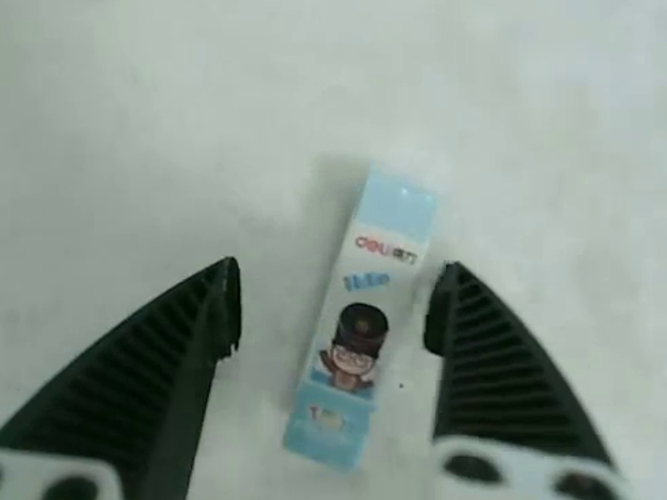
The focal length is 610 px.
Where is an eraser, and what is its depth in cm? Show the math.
Position in the image: (371, 290)
Edges: (315, 459), (408, 180)
Span in the image = √((408 − 315)² + (459 − 180)²) = 294 px
True span ≈ 7.2 cm
Distance from the camera = focal length × true span ÷ span in the image = 610 × 7.2 ÷ 294 = 14.9 cm
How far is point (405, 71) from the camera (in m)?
0.150
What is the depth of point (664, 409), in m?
0.147
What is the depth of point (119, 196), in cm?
16.1
